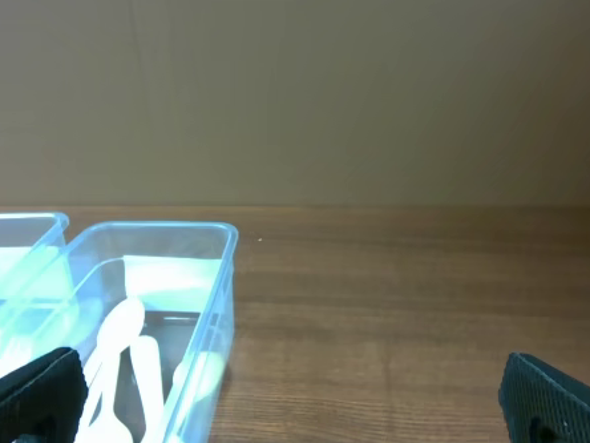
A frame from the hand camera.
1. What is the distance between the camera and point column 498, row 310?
41.6 cm.
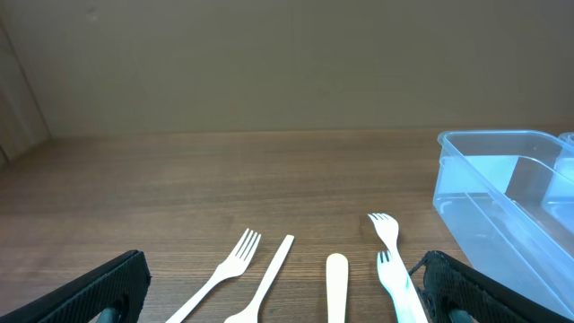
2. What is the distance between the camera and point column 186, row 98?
58.0 cm.
